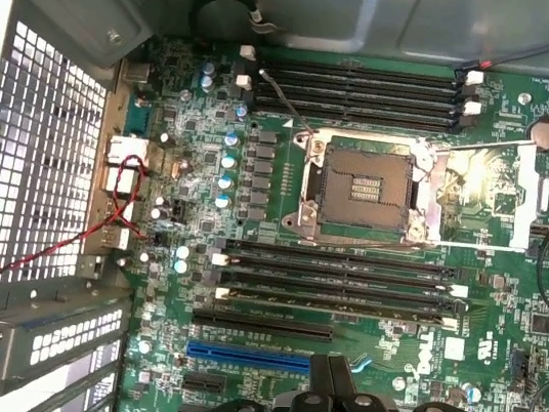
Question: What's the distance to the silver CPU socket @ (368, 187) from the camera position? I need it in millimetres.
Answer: 264 millimetres.

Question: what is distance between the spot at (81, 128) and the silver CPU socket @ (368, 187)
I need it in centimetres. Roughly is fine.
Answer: 17 centimetres.

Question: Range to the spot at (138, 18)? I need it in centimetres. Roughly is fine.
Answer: 22 centimetres.

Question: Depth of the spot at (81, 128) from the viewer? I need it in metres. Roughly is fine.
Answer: 0.23 metres.

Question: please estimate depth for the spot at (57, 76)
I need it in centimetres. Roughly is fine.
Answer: 20 centimetres.

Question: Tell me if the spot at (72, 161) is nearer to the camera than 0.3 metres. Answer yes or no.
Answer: Yes.

